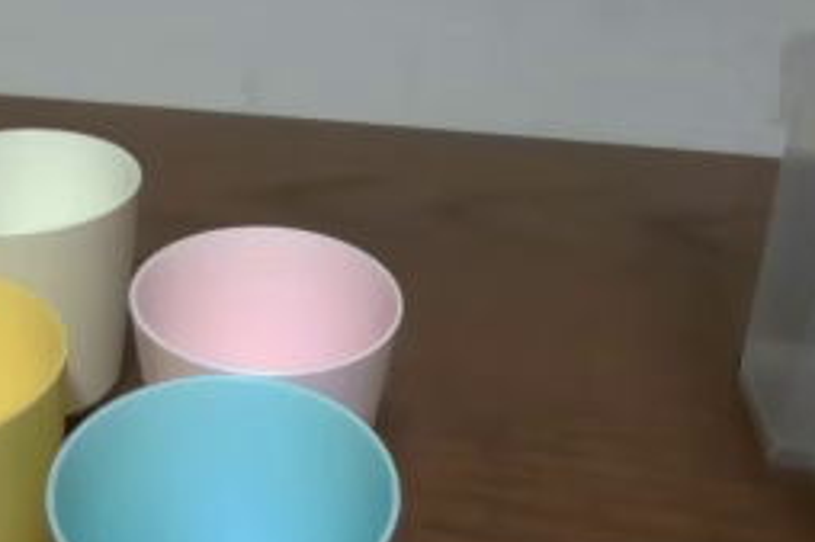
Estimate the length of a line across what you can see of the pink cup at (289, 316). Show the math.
Real span ≈ 7.6 cm
Edges: (133, 289), (393, 335)
Span in the image = √((393 − 133)² + (335 − 289)²) = 264 px
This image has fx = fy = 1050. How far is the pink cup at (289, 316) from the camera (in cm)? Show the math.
Depth = focal length × real span ÷ span in the image = 1050 × 7.6 ÷ 264 = 30.2 cm
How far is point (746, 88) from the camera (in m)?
0.597
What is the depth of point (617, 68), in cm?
59.2
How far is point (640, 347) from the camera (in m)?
0.441
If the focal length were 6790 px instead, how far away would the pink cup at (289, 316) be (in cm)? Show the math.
Depth = focal length × real span ÷ span in the image = 6790 × 7.6 ÷ 264 = 195.5 cm
